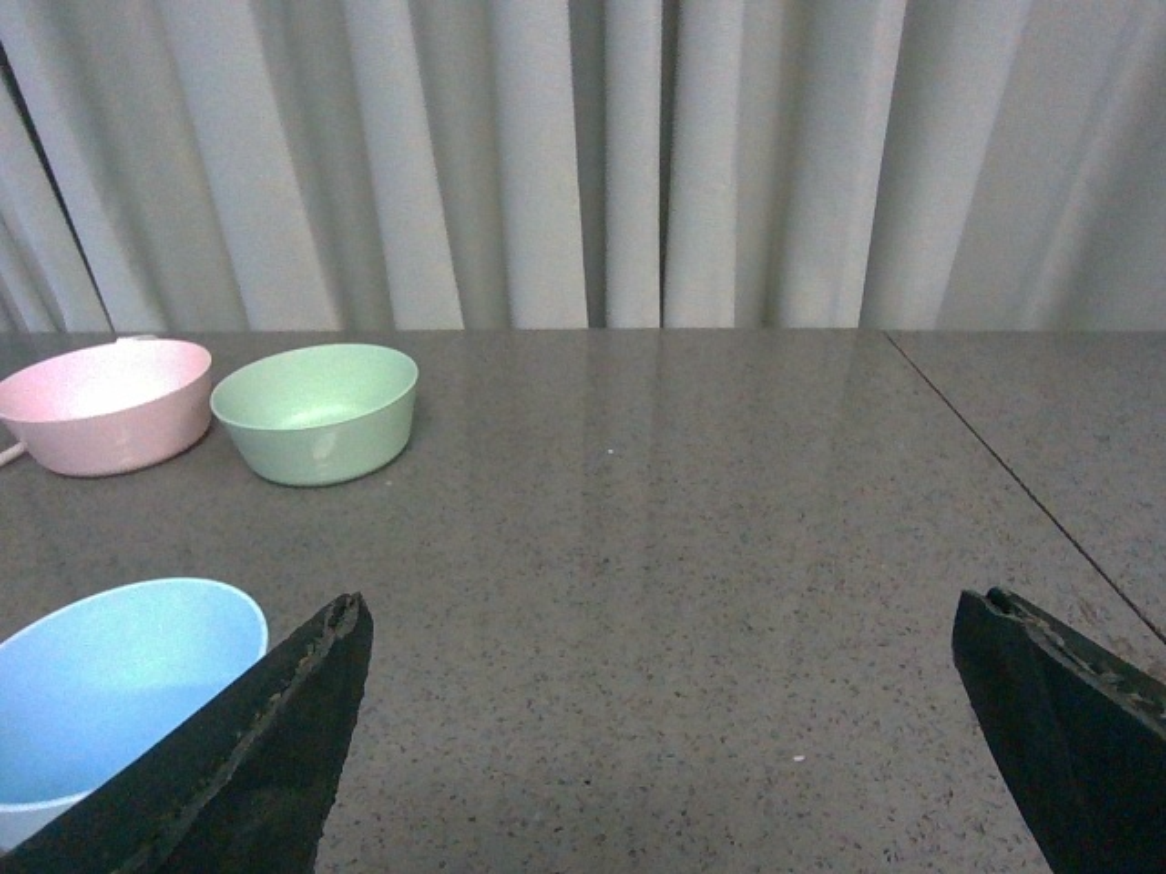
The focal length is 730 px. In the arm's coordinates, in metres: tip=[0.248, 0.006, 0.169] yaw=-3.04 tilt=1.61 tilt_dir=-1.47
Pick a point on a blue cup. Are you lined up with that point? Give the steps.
Blue cup: pixel (112, 672)
Where the gripper would land if lowered straight down: below the image
Error right in the image ≈ -0.159 m
Error up in the image ≈ 0.087 m
Image right, in the arm's axes = (cos(yaw), sin(yaw)) = (cos(-3.04), sin(-3.04)) = (-0.995, -0.101)
Image up, in the arm's axes = (-sin(yaw), cos(yaw)) = (0.101, -0.995)
Move = error right × image right + error up × image up = -0.159 × (-0.995, -0.101) + 0.087 × (0.101, -0.995) = (0.167, -0.071) m
Target = tip + move = (0.248, 0.006) + (0.167, -0.071) = (0.415, -0.065) m
Length of the move = √(0.167² + (-0.071)²) = 0.181 m
Lined up (within 0.02 m)? 0.181 ≥ 0.02, so no
